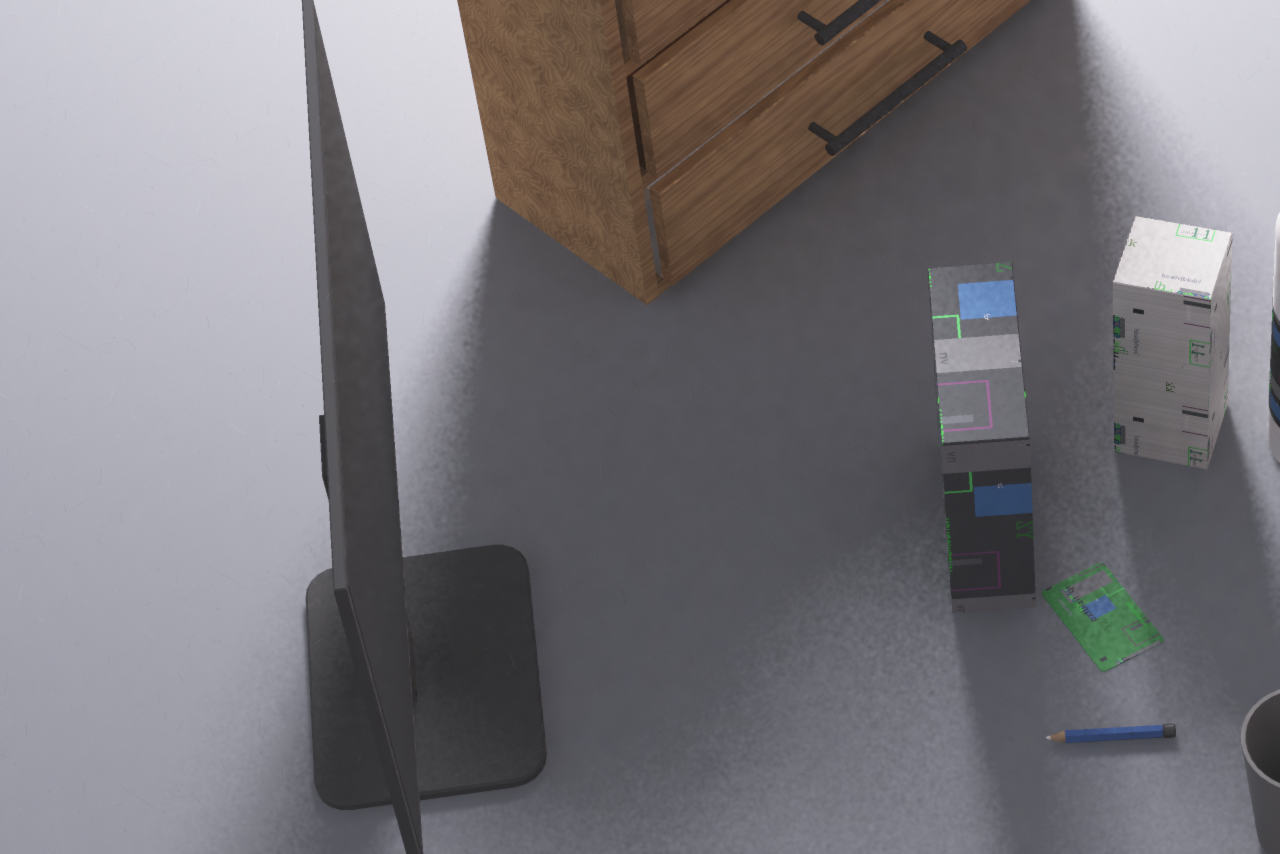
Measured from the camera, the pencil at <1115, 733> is 2.7 meters away.
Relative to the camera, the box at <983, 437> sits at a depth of 2.6 meters.
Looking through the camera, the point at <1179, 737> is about 2.7 meters away.
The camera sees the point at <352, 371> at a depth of 2.5 meters.
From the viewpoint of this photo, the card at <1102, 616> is 2.7 meters away.
